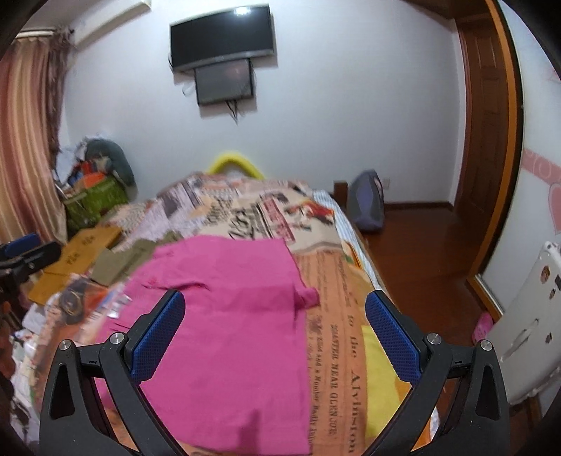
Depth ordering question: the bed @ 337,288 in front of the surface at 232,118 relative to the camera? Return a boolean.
true
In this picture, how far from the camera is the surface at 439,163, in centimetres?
The camera is 152.6 centimetres from the surface at 439,163.
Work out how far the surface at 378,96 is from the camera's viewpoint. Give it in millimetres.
Looks like 1277 millimetres.
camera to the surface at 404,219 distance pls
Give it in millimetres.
1657 millimetres.
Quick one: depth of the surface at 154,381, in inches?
It's roughly 6.8 inches from the lens.
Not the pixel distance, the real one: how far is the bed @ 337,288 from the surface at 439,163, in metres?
About 1.988 metres, straight-line.
